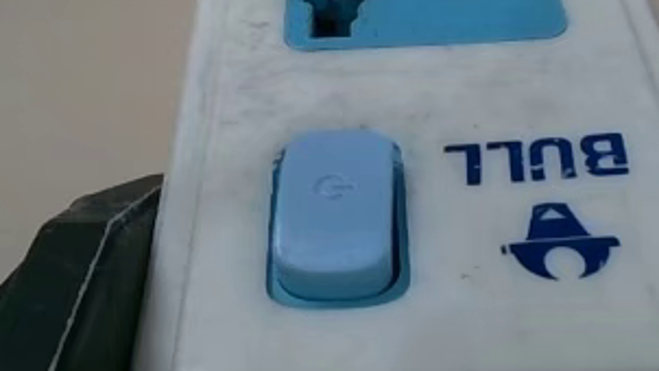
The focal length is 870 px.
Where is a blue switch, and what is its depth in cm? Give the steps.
Location: (341, 201)
Edges: (273, 217), (402, 217)
Size in the image = 402 − 273 = 129 px
Actual size ≈ 1.1 cm
Distance from the camera = focal length × actual size / size in the image = 870 × 1.1 / 129 = 7.4 cm
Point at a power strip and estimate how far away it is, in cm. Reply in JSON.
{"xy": [457, 293], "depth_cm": 7.2}
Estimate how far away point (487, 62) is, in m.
0.092
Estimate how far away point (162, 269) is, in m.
0.076
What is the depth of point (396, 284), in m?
0.073
